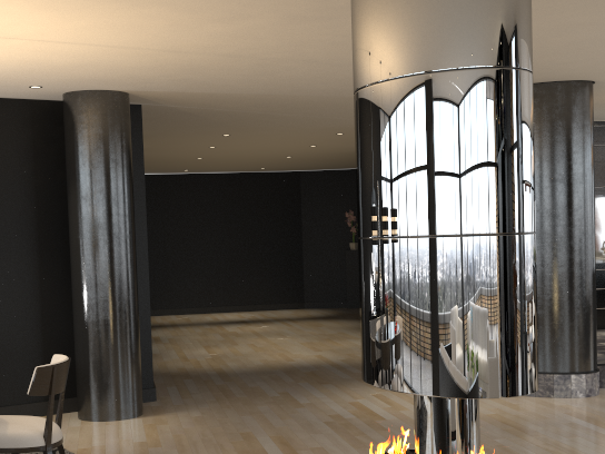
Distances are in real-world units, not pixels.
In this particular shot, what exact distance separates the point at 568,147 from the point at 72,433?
15.7ft

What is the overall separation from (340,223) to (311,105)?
32.8ft

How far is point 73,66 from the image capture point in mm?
6984

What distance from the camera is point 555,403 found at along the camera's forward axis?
826 centimetres

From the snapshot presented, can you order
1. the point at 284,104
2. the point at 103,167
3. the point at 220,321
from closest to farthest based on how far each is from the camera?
the point at 103,167
the point at 284,104
the point at 220,321

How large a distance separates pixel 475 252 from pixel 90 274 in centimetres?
516

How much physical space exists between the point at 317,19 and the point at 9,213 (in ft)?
12.5

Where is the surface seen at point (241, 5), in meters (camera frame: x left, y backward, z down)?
(0.32, -5.32, -1.18)

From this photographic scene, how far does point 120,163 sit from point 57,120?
0.84 metres

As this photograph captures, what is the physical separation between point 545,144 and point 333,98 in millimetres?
1960

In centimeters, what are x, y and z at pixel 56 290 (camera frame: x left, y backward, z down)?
(215, -855, 56)

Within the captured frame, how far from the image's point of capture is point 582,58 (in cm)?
740

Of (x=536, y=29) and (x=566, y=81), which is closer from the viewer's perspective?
(x=536, y=29)

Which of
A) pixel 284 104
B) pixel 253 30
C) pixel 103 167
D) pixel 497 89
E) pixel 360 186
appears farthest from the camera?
pixel 284 104

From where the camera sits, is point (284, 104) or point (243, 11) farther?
point (284, 104)

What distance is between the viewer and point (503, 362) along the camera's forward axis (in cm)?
353

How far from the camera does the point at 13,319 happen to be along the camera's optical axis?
8.34m

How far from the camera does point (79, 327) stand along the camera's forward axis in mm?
8161

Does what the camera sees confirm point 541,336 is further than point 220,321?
No

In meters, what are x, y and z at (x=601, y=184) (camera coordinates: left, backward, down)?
(-3.58, -11.87, -0.51)

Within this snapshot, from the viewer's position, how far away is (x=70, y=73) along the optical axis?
23.9 feet

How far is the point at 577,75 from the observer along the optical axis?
8.21 meters

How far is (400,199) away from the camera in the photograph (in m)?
3.70
